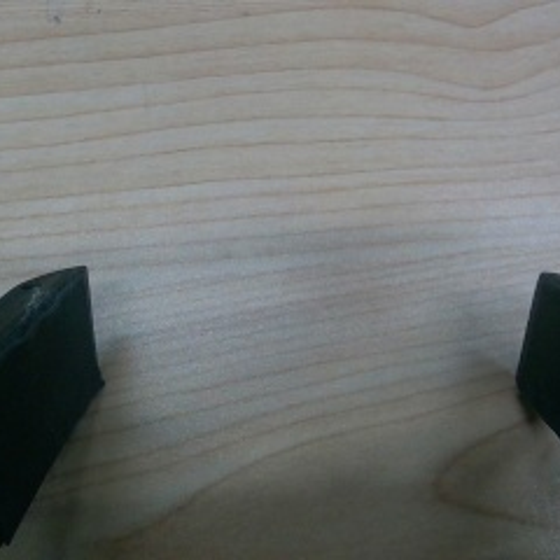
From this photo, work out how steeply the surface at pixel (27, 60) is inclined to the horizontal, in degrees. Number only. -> 0
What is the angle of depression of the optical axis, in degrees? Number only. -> 64
